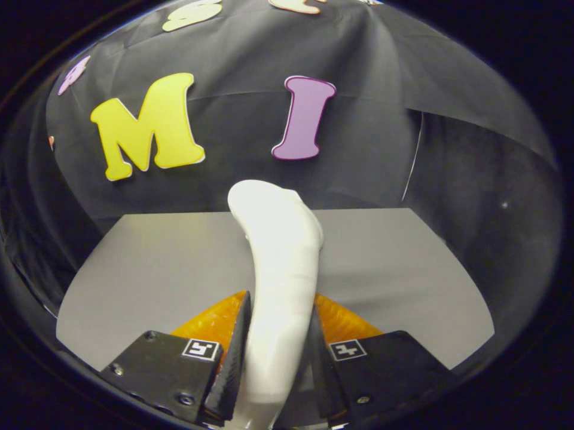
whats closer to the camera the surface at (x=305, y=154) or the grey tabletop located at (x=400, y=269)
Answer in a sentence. It looks like the grey tabletop located at (x=400, y=269) is nearer.
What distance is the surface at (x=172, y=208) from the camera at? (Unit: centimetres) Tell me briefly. Depth: 57.1 cm.
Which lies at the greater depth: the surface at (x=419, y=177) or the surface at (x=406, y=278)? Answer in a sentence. The surface at (x=419, y=177) is farther.
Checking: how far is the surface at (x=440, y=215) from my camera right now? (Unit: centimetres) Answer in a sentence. I'd say 44.1 cm.
